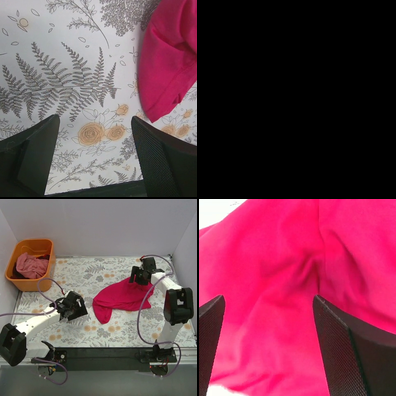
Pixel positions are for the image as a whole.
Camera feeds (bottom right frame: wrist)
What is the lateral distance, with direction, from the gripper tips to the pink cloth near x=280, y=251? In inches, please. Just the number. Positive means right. 0.4
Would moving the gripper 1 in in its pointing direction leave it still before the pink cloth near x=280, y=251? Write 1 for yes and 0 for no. 1
